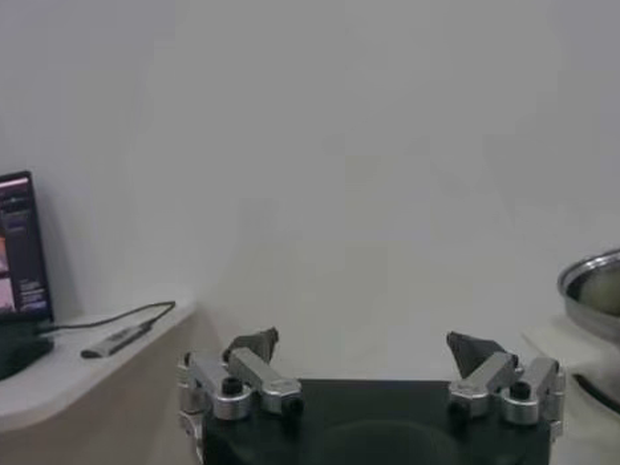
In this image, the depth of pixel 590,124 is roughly 60.8 cm.
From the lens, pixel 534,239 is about 63.3 cm away.
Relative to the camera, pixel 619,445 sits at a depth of 29.7 cm.
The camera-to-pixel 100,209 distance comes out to 74.3 cm.
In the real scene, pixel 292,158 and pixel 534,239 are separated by 38.7 cm, point to point.
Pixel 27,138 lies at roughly 75.5 cm from the camera.
